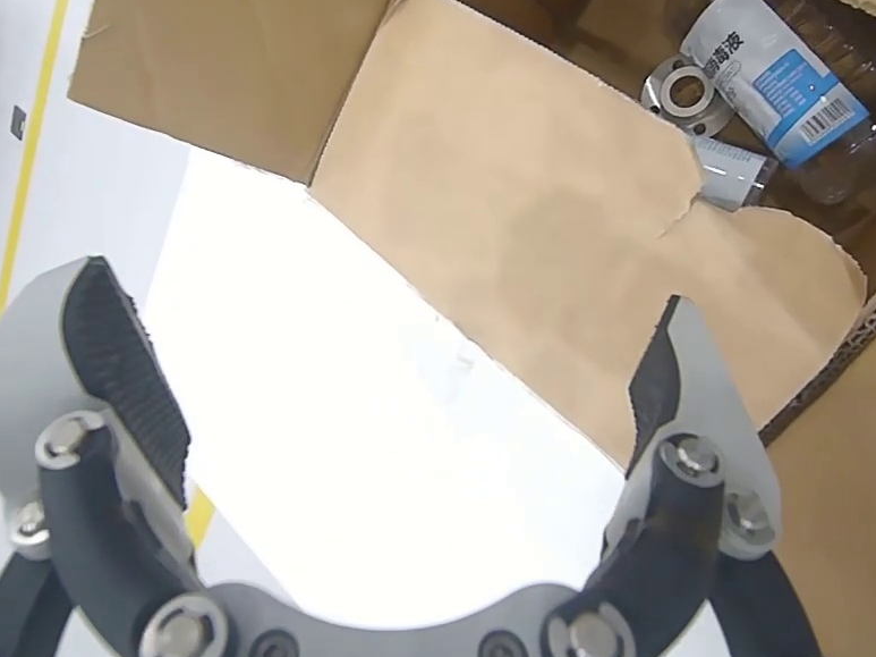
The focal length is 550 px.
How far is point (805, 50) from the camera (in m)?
0.252
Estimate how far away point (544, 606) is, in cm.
6.4
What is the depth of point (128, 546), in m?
0.071
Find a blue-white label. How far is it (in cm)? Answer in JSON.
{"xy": [756, 59], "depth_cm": 26.6}
